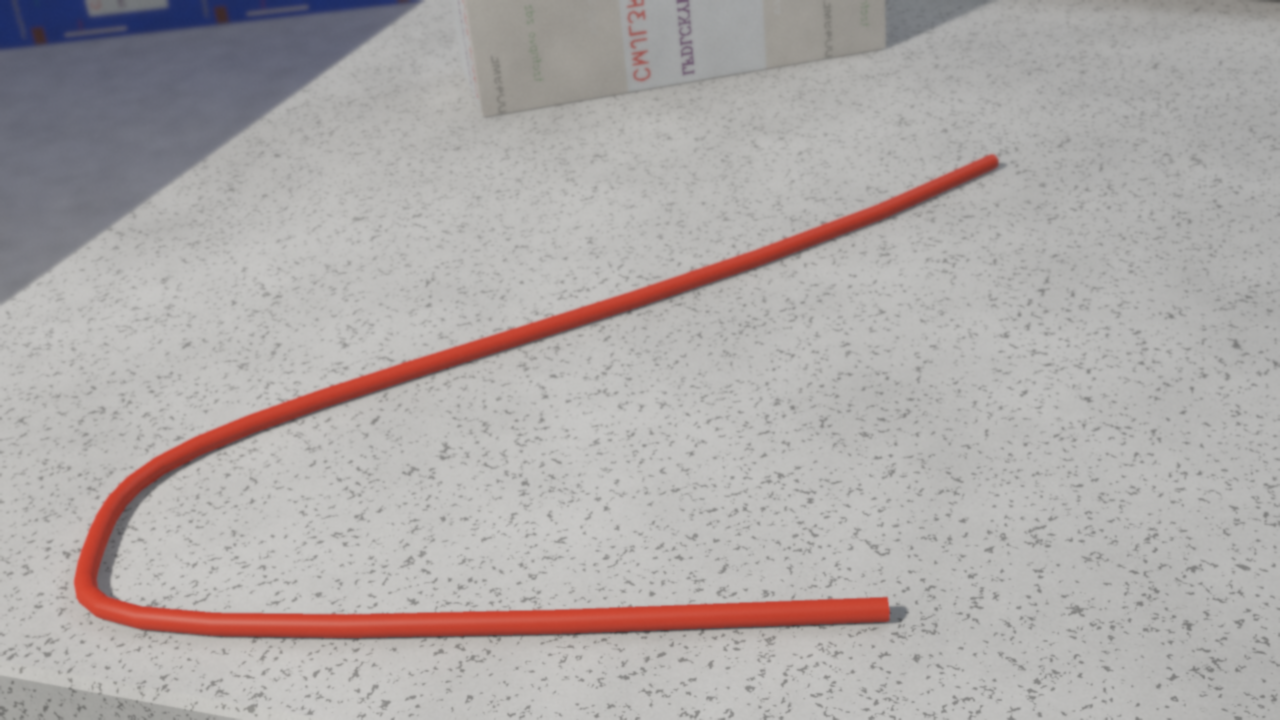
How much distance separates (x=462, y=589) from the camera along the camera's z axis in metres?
0.339

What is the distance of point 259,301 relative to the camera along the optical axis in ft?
1.540

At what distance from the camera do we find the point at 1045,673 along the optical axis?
0.300 m

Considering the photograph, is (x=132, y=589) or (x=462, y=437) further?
(x=462, y=437)

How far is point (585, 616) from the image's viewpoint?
32.0 centimetres

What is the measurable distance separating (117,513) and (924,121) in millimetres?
302

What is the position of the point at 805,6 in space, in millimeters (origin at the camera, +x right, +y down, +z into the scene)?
(62, -132, 593)

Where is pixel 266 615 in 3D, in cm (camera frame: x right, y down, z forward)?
(-7.7, 5.3, 33.0)

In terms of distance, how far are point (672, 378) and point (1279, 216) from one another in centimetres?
18.7

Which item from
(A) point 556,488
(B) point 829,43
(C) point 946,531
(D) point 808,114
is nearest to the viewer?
(C) point 946,531

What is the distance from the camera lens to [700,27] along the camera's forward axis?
587 mm

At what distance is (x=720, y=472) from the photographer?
369mm

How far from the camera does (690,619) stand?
31.8cm

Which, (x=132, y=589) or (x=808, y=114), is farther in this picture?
(x=808, y=114)

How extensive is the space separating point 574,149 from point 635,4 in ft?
0.216

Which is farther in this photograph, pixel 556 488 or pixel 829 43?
pixel 829 43

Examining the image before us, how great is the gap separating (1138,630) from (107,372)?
0.281 m

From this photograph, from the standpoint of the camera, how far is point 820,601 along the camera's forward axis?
0.317 meters

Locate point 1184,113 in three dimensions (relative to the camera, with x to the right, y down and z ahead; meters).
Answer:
(0.181, -0.082, 0.528)

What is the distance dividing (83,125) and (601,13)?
91.64 inches

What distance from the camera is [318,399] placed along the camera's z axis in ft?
1.339

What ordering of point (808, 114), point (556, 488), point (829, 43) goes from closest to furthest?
point (556, 488)
point (808, 114)
point (829, 43)

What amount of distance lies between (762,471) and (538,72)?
0.259m
